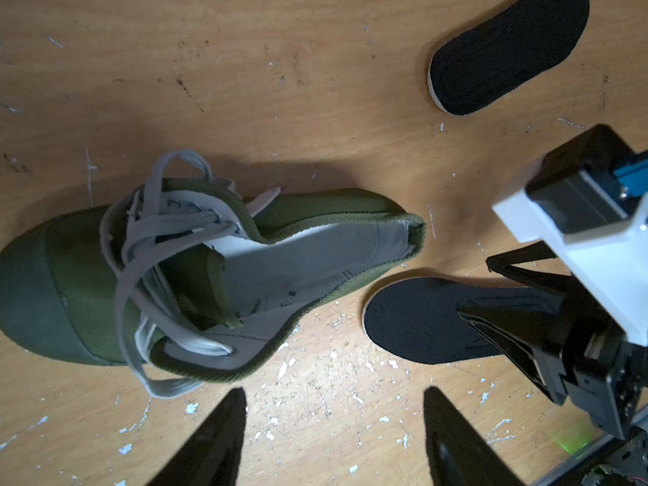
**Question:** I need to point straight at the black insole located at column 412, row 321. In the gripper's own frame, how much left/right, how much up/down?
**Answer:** right 8.1 cm and down 9.0 cm

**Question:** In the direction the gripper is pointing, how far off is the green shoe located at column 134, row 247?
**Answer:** 4.9 cm

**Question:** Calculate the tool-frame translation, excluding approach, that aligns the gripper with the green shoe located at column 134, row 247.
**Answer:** left 8.9 cm and up 3.1 cm

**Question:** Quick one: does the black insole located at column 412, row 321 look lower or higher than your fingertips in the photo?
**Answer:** higher

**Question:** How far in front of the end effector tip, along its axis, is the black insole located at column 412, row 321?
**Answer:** 13.9 cm

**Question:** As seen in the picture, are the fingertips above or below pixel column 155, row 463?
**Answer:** above

